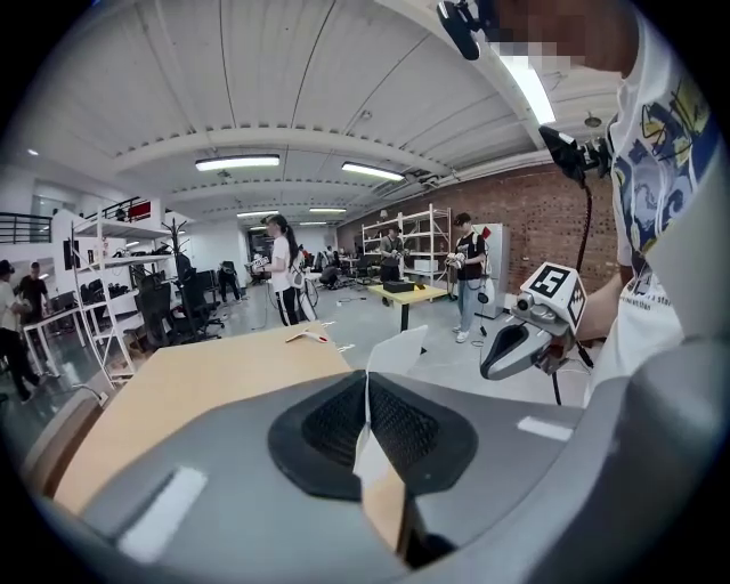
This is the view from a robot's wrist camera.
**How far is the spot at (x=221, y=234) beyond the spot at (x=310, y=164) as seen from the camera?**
~1.84 m

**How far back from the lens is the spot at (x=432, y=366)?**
~1.60 m

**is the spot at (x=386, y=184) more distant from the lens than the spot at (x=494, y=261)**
yep

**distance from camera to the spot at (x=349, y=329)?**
~2.56 m

